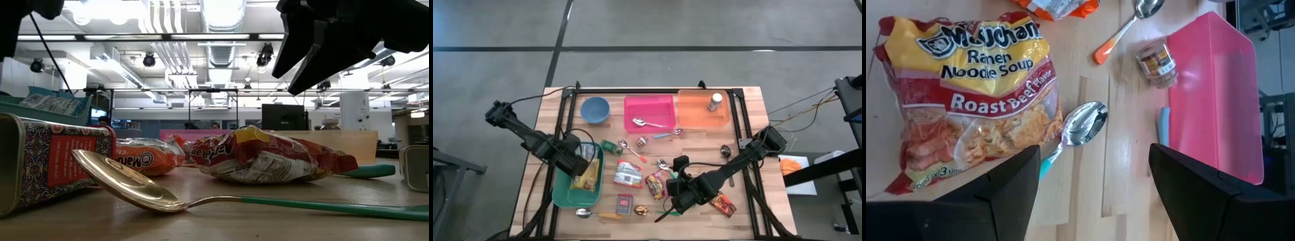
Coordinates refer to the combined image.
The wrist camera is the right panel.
> Planning a pinch grasp on the jar located at x=1155, y=61: how wide is it?
(A) 1.6 inches
(B) 2.8 inches
A
> The jar located at x=1155, y=61 — how long is it?
(A) 3.3 inches
(B) 1.7 inches
(C) 2.3 inches
C
> Depth of the teal-handled spoon located at x=1084, y=124 from the viewer?
(A) 5.6 inches
(B) 20.8 inches
(C) 8.7 inches
(D) 13.5 inches
C
